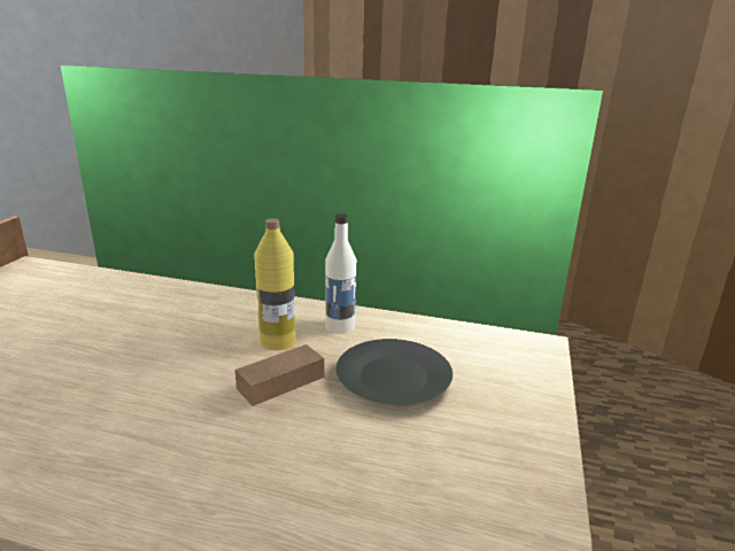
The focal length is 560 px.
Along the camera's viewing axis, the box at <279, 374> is 3.8ft out.
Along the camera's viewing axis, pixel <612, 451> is 7.9ft out.
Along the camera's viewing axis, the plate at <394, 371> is 4.1ft out.
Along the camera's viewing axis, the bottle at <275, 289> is 4.1ft out.
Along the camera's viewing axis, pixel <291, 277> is 4.2ft out.
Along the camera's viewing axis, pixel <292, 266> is 4.2ft out.
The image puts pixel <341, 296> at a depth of 4.5ft.
